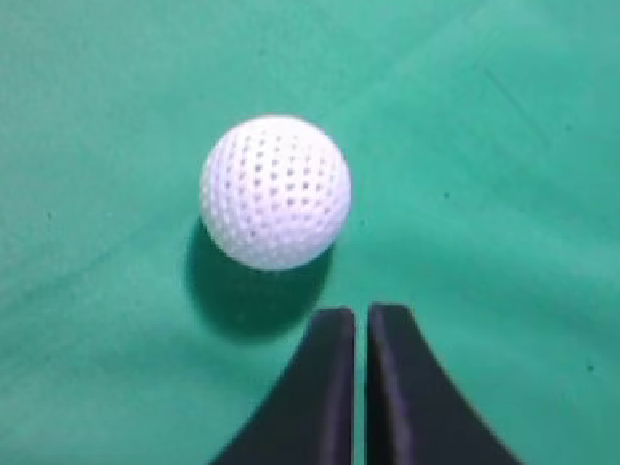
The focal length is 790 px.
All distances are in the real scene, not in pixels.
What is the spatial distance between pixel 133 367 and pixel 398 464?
0.546 ft

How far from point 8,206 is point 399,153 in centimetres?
11.5

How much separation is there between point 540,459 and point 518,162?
0.086m

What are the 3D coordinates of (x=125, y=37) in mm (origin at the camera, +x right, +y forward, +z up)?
(-55, 235, 58)

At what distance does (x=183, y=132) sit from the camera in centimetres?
23.5

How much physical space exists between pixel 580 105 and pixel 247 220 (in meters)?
0.111

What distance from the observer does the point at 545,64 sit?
23.3 centimetres

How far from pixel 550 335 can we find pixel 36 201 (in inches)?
6.11

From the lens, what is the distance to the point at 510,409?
232 millimetres

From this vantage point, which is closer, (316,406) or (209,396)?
(316,406)

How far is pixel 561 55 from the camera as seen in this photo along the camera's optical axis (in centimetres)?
23.3

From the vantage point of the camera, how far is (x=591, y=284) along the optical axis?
0.232 meters

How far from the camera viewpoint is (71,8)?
0.773 ft

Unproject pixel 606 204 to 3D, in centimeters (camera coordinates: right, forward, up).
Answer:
(8.9, 23.2, 0.8)

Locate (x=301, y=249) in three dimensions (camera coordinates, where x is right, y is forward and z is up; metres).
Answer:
(-0.002, 0.199, -0.004)

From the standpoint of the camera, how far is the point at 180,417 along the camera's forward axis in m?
0.234

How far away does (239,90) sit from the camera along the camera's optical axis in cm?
23.4

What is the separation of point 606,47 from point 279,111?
0.334 feet

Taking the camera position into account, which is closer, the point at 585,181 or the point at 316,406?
the point at 316,406

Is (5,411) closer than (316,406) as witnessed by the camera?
No

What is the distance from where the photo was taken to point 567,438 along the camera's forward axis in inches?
9.13
